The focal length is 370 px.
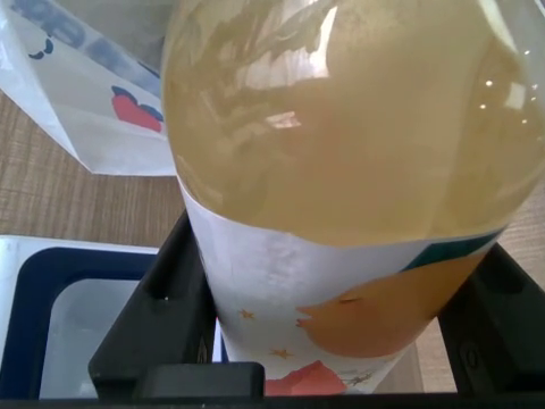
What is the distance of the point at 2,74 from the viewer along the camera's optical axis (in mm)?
124

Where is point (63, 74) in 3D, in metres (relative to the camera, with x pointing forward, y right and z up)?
(0.166, -0.093, 0.058)

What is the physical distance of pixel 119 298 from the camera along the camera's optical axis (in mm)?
192

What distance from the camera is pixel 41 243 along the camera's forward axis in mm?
169

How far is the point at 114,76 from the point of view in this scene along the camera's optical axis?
19.2cm

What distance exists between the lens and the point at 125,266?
0.199m

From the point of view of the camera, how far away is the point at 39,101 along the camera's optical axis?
132 millimetres

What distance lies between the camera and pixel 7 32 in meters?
0.119

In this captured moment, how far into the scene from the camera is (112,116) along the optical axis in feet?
0.583

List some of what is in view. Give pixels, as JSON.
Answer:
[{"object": "bottle", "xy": [365, 170]}]
